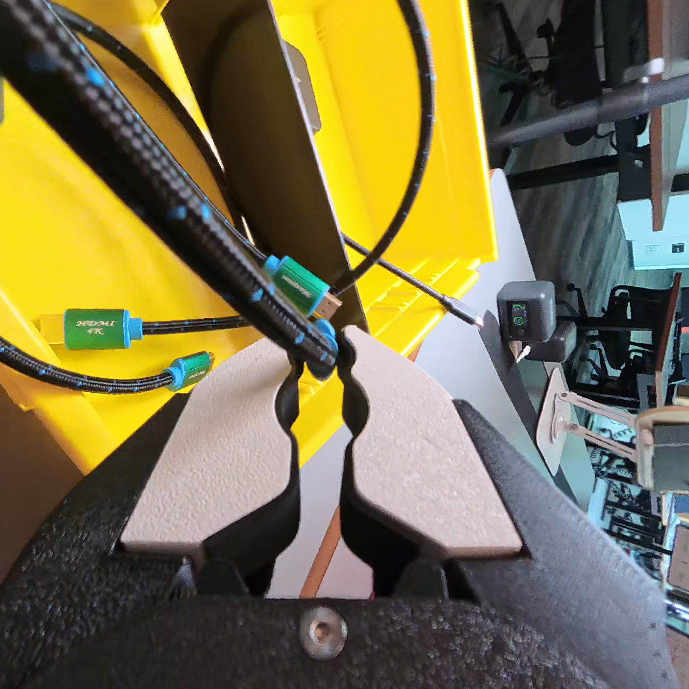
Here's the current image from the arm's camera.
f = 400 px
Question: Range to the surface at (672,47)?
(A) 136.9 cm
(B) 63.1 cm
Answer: A

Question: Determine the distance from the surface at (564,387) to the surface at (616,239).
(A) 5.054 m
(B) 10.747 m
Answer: A

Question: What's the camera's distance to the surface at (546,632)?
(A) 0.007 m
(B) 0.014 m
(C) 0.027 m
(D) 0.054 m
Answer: D

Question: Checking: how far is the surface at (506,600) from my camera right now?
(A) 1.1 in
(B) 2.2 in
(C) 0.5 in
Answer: B

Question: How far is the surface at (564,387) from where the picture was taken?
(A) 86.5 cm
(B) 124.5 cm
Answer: A

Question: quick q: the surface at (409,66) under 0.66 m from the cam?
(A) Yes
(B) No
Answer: A

